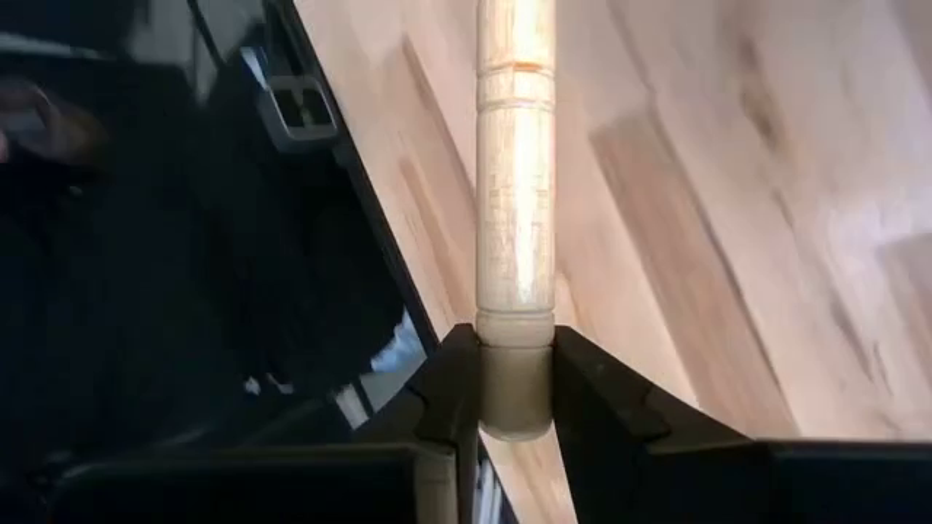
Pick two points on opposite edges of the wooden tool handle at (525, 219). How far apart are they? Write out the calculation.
Physical span: about 1.5 cm
Endpoints: (479, 219), (552, 219)
Apparent span = 552 - 479 = 73 px
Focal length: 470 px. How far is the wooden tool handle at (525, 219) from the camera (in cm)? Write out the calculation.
Depth = focal length * physical span / apparent span = 470 * 1.5 / 73 = 9.7 cm
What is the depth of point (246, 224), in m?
0.550
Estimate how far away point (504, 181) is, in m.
0.098
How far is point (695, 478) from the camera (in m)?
0.047
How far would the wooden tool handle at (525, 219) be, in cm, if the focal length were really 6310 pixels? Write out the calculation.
Depth = focal length * physical span / apparent span = 6310 * 1.5 / 73 = 129.7 cm
